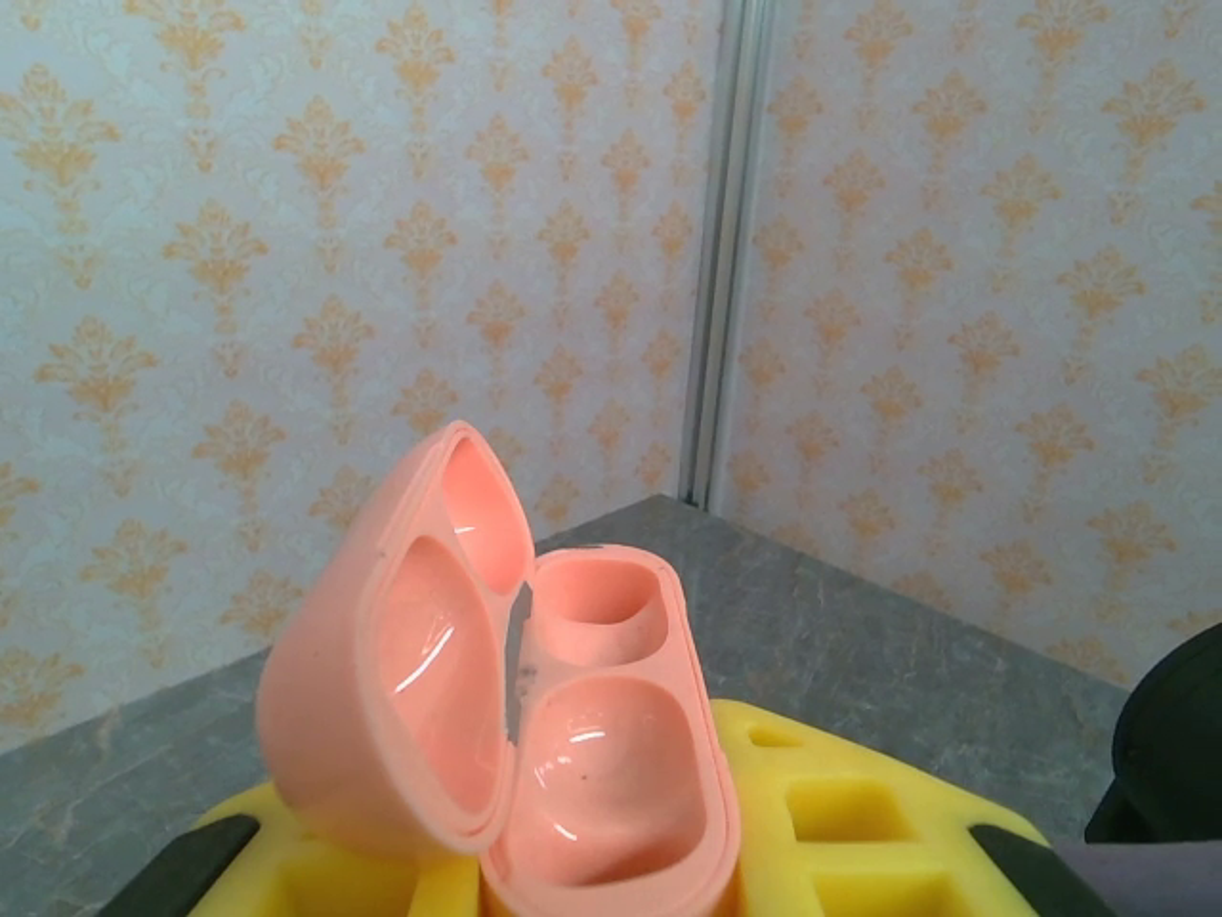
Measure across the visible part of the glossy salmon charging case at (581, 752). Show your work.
Real size ≈ 4.0 cm
Opposite edges: (319, 582), (736, 853)
Size in pixels = √((736 - 319)² + (853 - 582)²) = 497 px
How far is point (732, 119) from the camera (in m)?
0.715
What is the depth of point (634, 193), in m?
0.685
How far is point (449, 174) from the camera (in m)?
0.546
